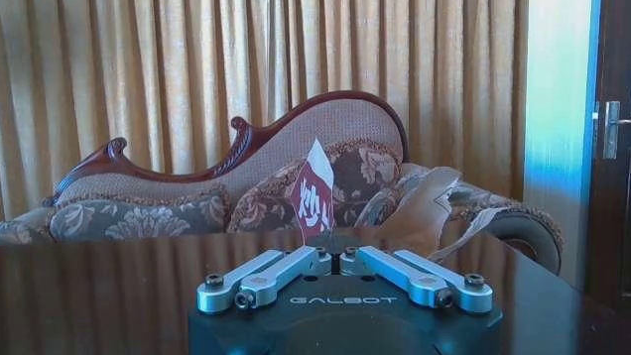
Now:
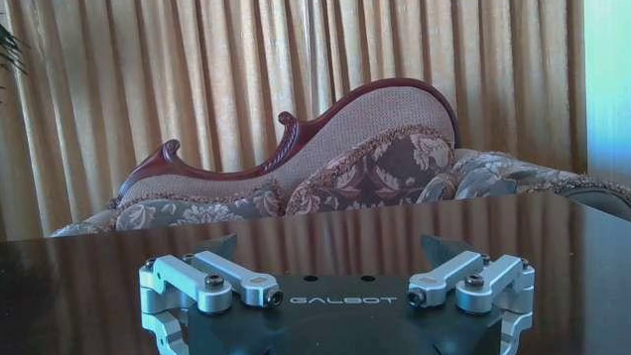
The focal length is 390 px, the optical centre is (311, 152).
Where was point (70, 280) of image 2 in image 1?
out of view
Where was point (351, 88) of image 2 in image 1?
[308, 97]
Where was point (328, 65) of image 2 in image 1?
[287, 72]
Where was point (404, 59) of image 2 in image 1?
[361, 72]
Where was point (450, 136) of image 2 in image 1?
[398, 151]
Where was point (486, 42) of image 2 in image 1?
[440, 60]
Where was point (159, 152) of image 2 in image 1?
[104, 149]
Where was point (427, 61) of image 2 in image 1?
[383, 75]
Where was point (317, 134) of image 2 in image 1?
[269, 141]
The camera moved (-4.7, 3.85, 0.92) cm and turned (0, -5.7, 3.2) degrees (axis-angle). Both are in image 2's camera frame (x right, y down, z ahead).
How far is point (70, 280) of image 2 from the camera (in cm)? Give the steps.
Same point in image 1: out of view, so can't triangulate
Estimated depth ~ 48.8 cm
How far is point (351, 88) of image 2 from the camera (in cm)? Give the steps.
Same point in image 1: (308, 97)
Lens distortion: small
Corrected for the turn = (308, 97) rotated by (0, 5.7, -3.2) degrees = (344, 96)
Disparity in y = 96 - 88 = 8 px, too small to triangulate
Estimated depth ~ 237.2 cm
